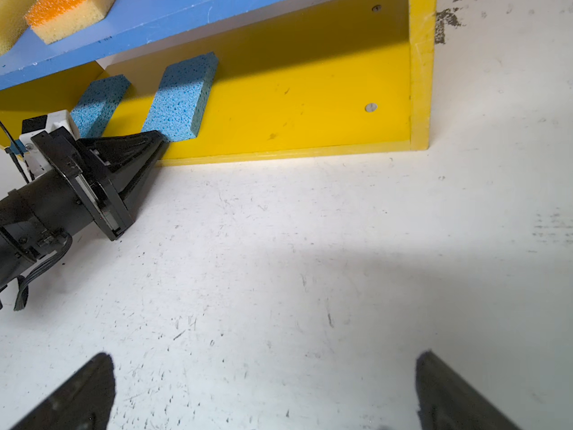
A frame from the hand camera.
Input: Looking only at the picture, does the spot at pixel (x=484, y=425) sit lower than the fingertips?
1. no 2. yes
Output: 2. yes
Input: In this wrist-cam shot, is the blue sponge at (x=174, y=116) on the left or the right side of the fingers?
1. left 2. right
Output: 1. left
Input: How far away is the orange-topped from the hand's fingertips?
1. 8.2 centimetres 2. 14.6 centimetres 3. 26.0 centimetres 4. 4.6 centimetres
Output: 3. 26.0 centimetres
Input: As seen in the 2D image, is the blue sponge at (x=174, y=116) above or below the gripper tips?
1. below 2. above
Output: 2. above
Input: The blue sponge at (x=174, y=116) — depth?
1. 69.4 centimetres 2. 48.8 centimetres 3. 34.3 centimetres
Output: 3. 34.3 centimetres
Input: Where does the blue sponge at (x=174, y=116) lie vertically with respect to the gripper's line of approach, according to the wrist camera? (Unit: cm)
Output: Up 0.9 centimetres.
